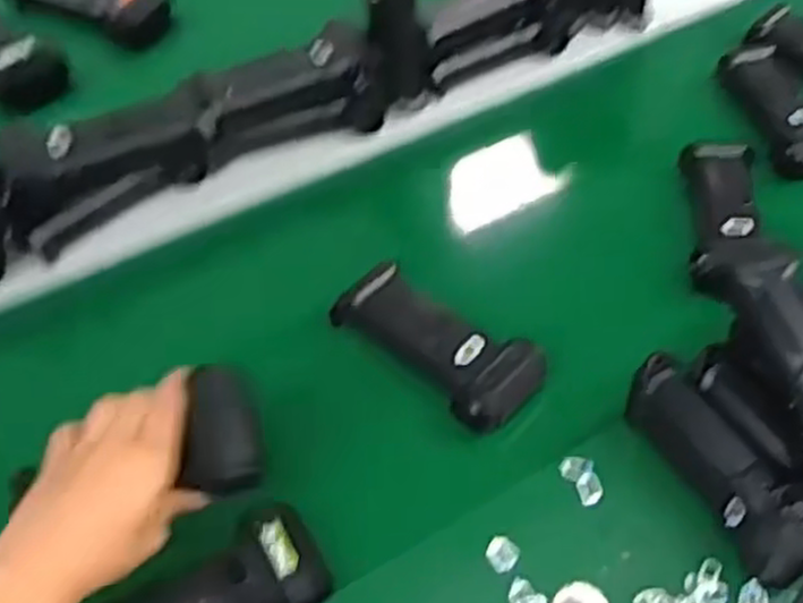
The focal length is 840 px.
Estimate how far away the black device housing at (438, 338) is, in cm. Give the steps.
Opposite edges: (361, 278), (526, 405)
Physical size ≈ 15.2 cm
Apparent size = √((526 − 361)² + (405 − 278)²) = 208 px
Distance from the camera = focal length × physical size ÷ apparent size = 840 × 15.2 ÷ 208 = 61.4 cm
